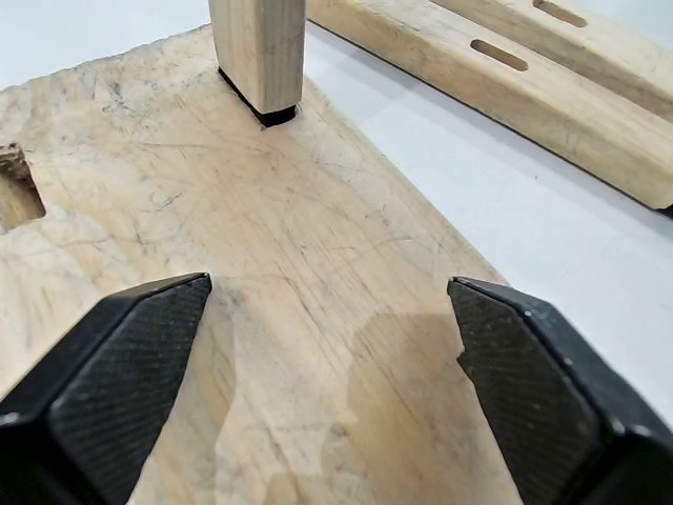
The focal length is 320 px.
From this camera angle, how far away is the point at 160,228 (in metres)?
0.11

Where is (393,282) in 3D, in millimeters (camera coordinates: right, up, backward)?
(20, -4, -109)

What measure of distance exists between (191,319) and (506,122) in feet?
0.61

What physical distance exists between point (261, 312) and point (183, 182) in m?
0.06

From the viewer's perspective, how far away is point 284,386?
9.1 cm

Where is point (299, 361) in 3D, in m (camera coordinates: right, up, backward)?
(-0.011, -0.027, -0.095)

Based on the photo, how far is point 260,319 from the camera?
0.327 feet

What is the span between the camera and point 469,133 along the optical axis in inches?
6.78

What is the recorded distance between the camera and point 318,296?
0.344 ft

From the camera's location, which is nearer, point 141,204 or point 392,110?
point 141,204

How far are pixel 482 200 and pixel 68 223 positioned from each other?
166 millimetres

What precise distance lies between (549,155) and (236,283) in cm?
17.5

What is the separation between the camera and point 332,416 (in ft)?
0.29

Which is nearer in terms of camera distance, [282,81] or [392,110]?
[282,81]

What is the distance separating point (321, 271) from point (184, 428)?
5.9cm

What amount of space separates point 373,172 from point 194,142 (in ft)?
0.23

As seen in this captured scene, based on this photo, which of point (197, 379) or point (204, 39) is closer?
point (197, 379)

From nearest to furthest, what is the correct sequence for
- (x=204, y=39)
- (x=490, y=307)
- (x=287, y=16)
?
1. (x=490, y=307)
2. (x=287, y=16)
3. (x=204, y=39)

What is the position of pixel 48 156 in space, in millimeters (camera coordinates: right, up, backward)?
(-103, 41, -113)

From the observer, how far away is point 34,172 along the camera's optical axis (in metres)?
0.11

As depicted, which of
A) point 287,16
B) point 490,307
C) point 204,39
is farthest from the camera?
point 204,39

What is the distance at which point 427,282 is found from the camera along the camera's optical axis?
0.11 m

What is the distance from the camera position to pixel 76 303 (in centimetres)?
9.4
